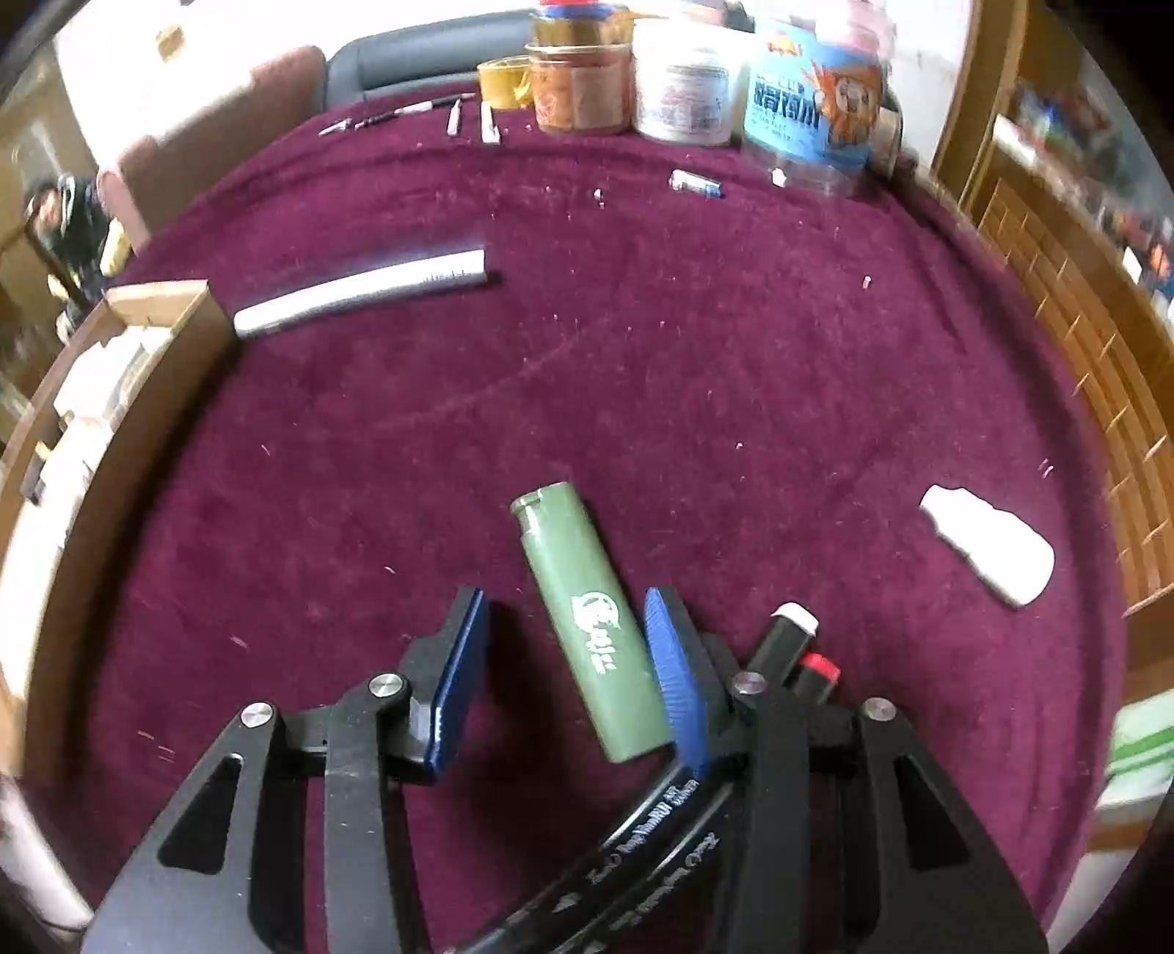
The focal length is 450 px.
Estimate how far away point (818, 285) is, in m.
0.187
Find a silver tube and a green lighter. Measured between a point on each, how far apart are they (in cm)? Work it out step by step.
Silver tube: at (359, 294), depth ≈ 18.6 cm
Green lighter: at (594, 631), depth ≈ 11.0 cm
Offset in the image plane ≈ 16.4 cm
Depth offset = 18.6 − 11.0 = 7.6 cm
Total distance = √(offset in the image plane² + depth offset²) = √(16.4² + 7.6²) = 18.1 cm
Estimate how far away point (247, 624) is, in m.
0.124
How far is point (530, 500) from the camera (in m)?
0.130
